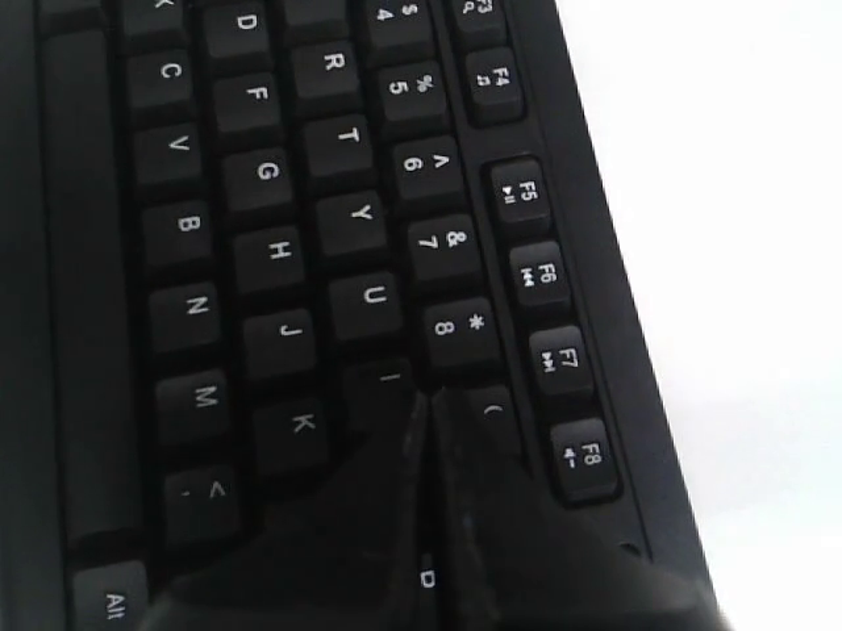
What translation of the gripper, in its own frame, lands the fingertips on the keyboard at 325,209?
2.2 cm left, 4.0 cm up, 4.0 cm forward
